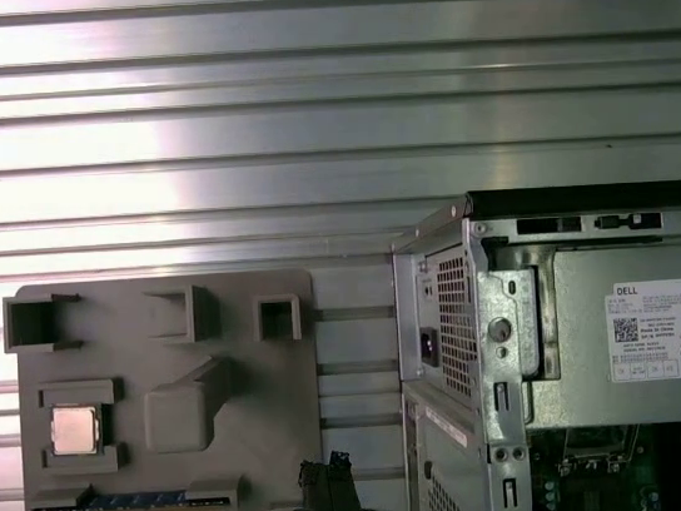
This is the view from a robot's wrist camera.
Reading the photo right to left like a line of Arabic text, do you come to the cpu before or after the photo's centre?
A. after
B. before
A. after
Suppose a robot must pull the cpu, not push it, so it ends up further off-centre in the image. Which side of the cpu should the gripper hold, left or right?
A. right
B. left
B. left
